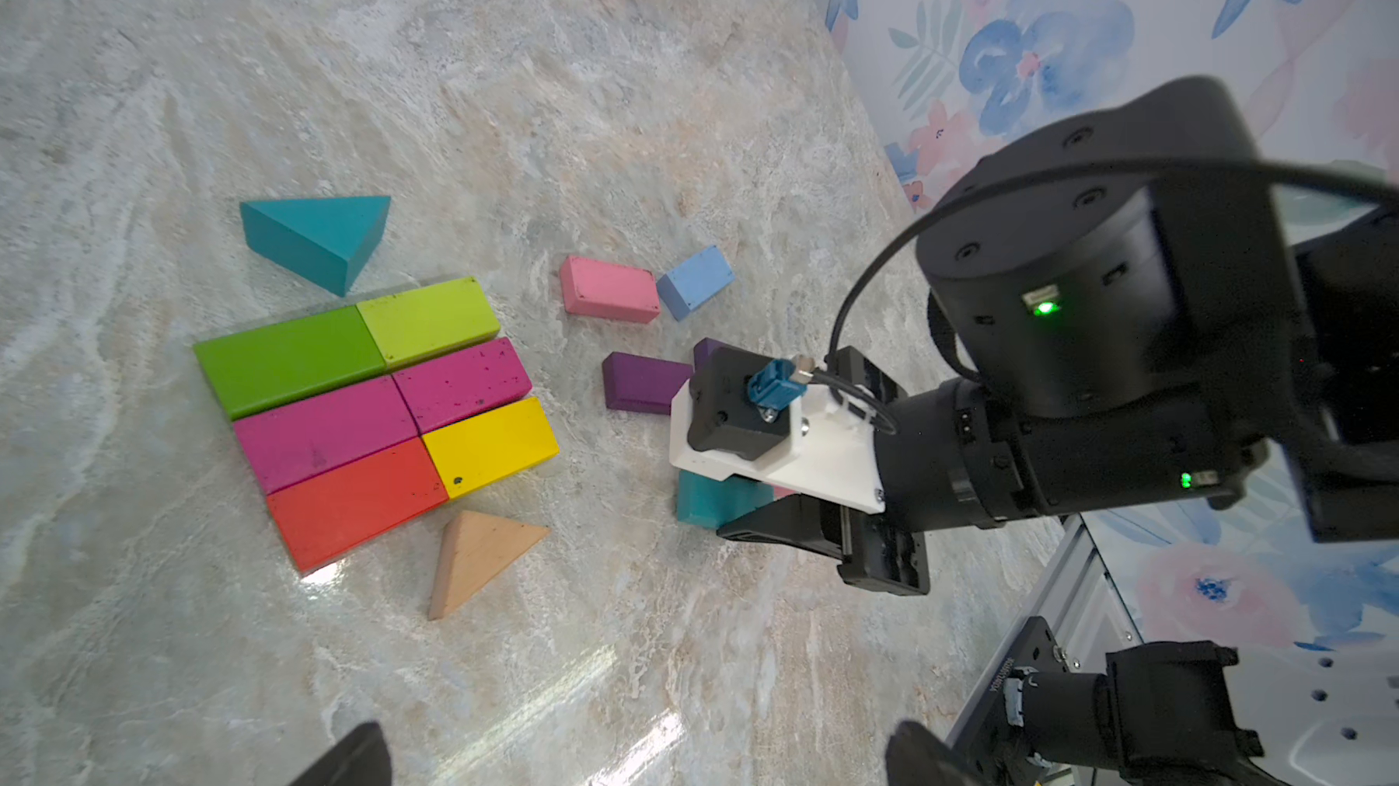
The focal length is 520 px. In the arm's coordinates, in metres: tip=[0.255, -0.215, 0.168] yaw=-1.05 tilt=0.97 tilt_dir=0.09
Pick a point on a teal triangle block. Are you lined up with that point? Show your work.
Teal triangle block: pixel (319, 235)
Where the gripper would land if it went straight down: (450, 700)
Error right in the picture ≈ -0.081 m
Error up in the picture ≈ 0.169 m
Picture right, in the arm's axes = (cos(yaw), sin(yaw)) = (cos(-1.05), sin(-1.05)) = (0.498, -0.867)
Picture up, in the arm's axes = (-sin(yaw), cos(yaw)) = (0.867, 0.498)
Move = error right × picture right + error up × picture up = -0.081 × (0.498, -0.867) + 0.169 × (0.867, 0.498) = (0.106, 0.154) m
Target = tip + move = (0.255, -0.215) + (0.106, 0.154) = (0.361, -0.061) m
Length of the move = √(0.106² + 0.154²) = 0.187 m
Lined up (within 0.02 m)? 0.187 ≥ 0.02, so no
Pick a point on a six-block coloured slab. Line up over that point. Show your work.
Six-block coloured slab: pixel (329, 429)
Where the gripper would land if it went straight down: (450, 700)
Error right in the picture ≈ -0.063 m
Error up in the picture ≈ 0.096 m
Picture right, in the arm's axes = (cos(yaw), sin(yaw)) = (cos(-1.05), sin(-1.05)) = (0.498, -0.867)
Picture up, in the arm's axes = (-sin(yaw), cos(yaw)) = (0.867, 0.498)
Move = error right × picture right + error up × picture up = -0.063 × (0.498, -0.867) + 0.096 × (0.867, 0.498) = (0.052, 0.102) m
Target = tip + move = (0.255, -0.215) + (0.052, 0.102) = (0.307, -0.113) m
Length of the move = √(0.052² + 0.102²) = 0.114 m
Lined up before moving (within 0.02 m)? 0.114 ≥ 0.02, so no
